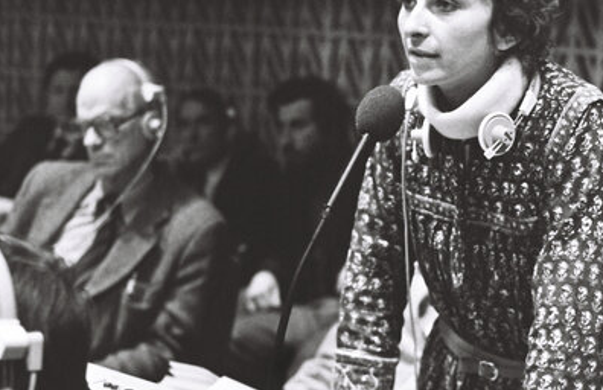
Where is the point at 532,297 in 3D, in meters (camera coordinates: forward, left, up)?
(4.72, -0.34, -0.15)

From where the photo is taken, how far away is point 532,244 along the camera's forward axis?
4.66 meters

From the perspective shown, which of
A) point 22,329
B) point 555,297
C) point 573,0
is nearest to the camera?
point 22,329

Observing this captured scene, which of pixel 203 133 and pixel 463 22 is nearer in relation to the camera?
pixel 463 22

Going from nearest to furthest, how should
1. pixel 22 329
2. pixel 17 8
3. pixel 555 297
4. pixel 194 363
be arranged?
1. pixel 22 329
2. pixel 555 297
3. pixel 194 363
4. pixel 17 8

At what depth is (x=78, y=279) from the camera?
7.64 metres

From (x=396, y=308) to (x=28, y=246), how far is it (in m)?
1.77

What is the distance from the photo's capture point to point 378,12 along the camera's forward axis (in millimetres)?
11792

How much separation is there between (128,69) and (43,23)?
21.0 ft

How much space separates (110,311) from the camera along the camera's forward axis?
7.57 meters

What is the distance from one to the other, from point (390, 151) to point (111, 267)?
278 cm

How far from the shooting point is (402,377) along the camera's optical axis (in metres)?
7.27

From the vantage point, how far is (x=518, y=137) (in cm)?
460

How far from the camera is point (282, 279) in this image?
10.2m

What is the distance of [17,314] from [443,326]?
2.00 m

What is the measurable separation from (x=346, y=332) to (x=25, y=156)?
7.49 metres

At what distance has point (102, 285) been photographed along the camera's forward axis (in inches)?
297

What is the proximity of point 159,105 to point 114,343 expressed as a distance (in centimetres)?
66

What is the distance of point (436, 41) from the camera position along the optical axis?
4525 millimetres

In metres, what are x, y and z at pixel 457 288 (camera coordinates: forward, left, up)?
(4.78, -0.24, -0.14)

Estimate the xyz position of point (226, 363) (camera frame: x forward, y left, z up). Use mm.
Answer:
(8353, 198, -442)

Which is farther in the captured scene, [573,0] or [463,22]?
[573,0]

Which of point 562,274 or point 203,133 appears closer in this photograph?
point 562,274
